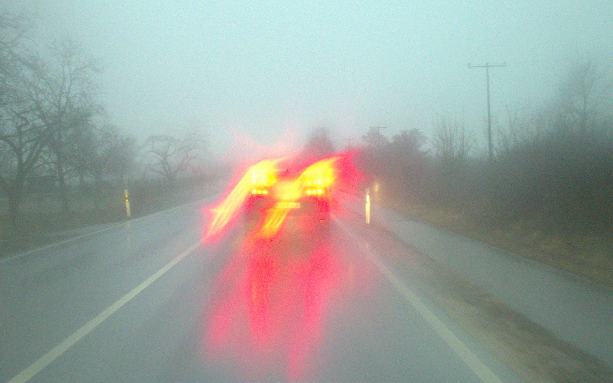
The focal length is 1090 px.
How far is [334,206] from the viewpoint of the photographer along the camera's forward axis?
70.2ft

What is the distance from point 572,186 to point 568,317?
14.4 meters

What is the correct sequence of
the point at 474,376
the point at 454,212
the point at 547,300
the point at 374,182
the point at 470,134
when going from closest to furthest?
the point at 474,376 → the point at 547,300 → the point at 374,182 → the point at 454,212 → the point at 470,134

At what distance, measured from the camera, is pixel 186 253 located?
65.5 ft

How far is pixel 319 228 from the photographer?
839 inches

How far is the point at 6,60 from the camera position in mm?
26994

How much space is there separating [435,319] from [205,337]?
270cm

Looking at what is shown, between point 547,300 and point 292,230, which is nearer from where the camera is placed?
point 547,300

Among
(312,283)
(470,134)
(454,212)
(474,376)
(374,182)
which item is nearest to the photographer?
(474,376)

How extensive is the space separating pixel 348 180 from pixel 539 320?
931 cm

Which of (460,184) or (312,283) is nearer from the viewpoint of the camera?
(312,283)

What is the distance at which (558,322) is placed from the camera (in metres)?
12.5

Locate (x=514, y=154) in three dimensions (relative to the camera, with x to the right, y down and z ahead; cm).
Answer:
(650, -100, 3378)

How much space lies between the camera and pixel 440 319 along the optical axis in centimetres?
1124

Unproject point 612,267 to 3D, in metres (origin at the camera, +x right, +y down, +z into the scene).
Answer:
(5.60, 1.44, 19.87)

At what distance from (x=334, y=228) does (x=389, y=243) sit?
3.65 metres

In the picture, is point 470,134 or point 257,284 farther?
point 470,134

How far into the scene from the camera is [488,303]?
43.6ft

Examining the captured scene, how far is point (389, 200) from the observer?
3237cm

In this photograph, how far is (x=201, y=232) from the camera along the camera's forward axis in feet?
70.1

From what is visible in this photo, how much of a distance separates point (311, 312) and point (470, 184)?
22069mm

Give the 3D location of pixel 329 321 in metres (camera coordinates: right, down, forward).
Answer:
(0.49, 2.61, 21.37)

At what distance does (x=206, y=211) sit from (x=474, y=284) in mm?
6825
